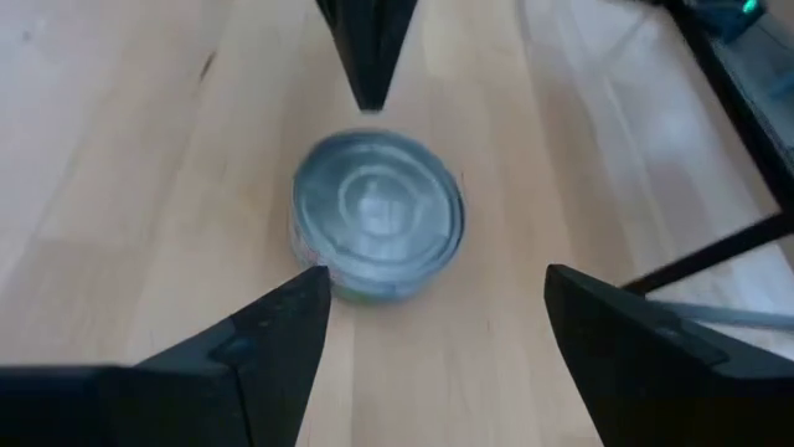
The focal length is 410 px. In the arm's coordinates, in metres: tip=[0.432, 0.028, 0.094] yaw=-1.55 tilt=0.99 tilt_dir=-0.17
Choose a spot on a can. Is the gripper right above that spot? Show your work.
Can: at (376, 227)
Where the gripper would land: (362, 376)
Gap right in the image ≈ -0.003 m
Gap up in the image ≈ 0.063 m
Image right, in the arm's axes = (cos(yaw), sin(yaw)) = (cos(-1.55), sin(-1.55)) = (0.021, -1.000)
Image up, in the arm's axes = (-sin(yaw), cos(yaw)) = (1.000, 0.021)
Move = gap right · image right + gap up · image up = -0.003 · (0.021, -1.000) + 0.063 · (1.000, 0.021) = (0.063, 0.004) m
Target = tip + move = (0.432, 0.028) + (0.063, 0.004) = (0.495, 0.032) m
Distance to move = √(0.063² + 0.004²) = 0.063 m
Lined up (within 0.02 m)? 0.063 ≥ 0.02, so no
